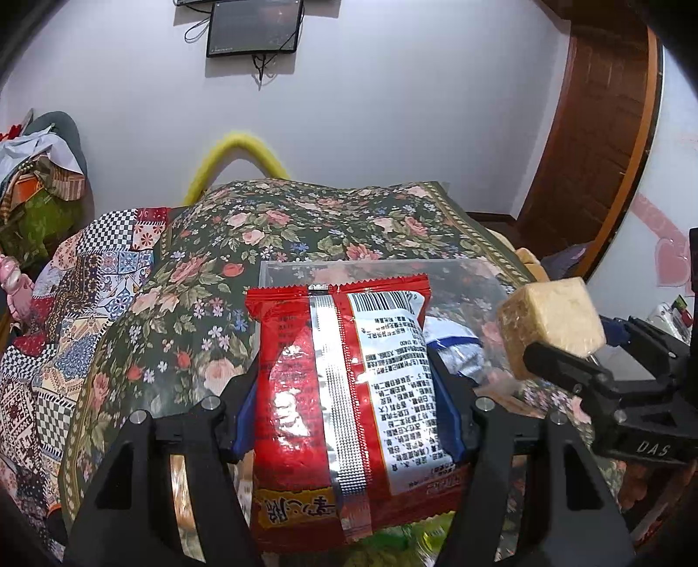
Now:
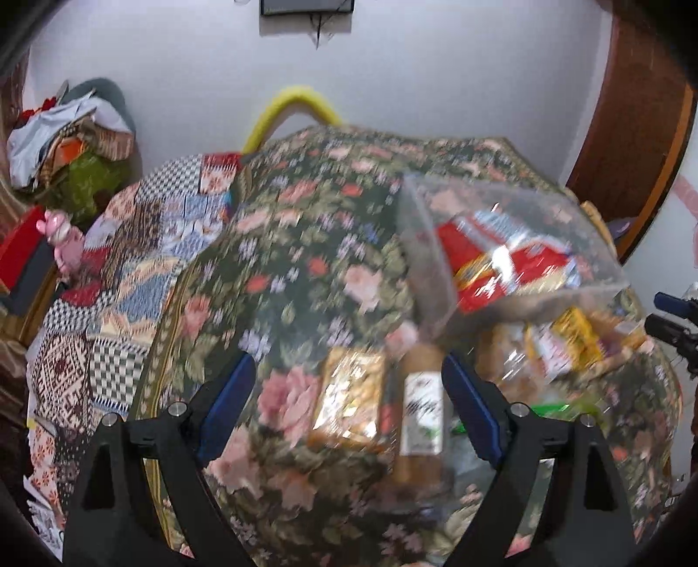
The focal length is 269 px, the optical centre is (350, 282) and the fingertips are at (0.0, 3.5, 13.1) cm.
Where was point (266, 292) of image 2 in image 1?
[140, 383]
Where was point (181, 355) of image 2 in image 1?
[90, 425]
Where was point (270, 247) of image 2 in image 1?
[147, 337]
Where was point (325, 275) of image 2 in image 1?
[188, 369]
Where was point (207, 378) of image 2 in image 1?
[106, 449]
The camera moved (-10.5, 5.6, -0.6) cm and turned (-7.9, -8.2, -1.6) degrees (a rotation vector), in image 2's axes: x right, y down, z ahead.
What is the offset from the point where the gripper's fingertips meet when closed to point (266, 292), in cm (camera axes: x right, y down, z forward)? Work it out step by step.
Match in image 1: (140, 383)
Lens distortion: too large to triangulate
Depth ≈ 23.8 cm
Right of the camera ≈ -7.6 cm
Down from the camera ≈ 0.9 cm
From the fingertips = (right, down, depth) - fingertips = (-7.6, 0.9, 23.8) - (0.0, 3.5, 13.1) = (-7.6, -2.6, 10.7) cm
Between the fingers? no
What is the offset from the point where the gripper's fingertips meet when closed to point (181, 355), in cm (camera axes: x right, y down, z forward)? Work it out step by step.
Match in image 1: (90, 425)
Lens distortion: too large to triangulate
Depth ≈ 22.6 cm
Right of the camera ≈ -17.1 cm
Down from the camera ≈ 7.4 cm
From the fingertips = (right, down, depth) - fingertips = (-17.1, 7.4, 22.6) - (0.0, 3.5, 13.1) = (-17.1, 3.9, 9.5) cm
Between the fingers? no
